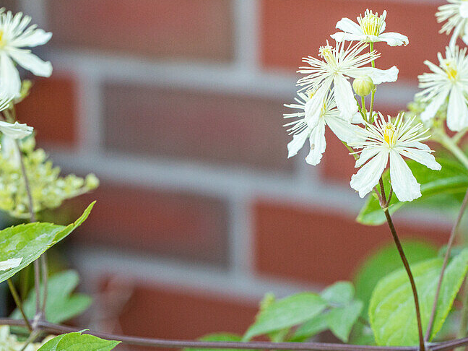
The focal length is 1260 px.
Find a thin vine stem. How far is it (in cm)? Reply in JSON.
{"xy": [459, 220], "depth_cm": 61.3}
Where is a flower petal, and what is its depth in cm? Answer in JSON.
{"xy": [370, 174], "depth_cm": 55.4}
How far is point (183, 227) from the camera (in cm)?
150.6
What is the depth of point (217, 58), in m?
1.431
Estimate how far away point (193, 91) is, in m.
1.453
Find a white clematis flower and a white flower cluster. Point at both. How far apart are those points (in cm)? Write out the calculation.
White clematis flower: pixel (339, 77), depth ~ 57.2 cm
White flower cluster: pixel (354, 115), depth ~ 55.8 cm
Difference across the image ~ 1.9 cm
Depth difference = 57.2 - 55.8 = 1.4 cm
Straight-line distance = sqrt(difference across the image**2 + depth difference**2) = sqrt(1.9**2 + 1.4**2) = 2.4 cm
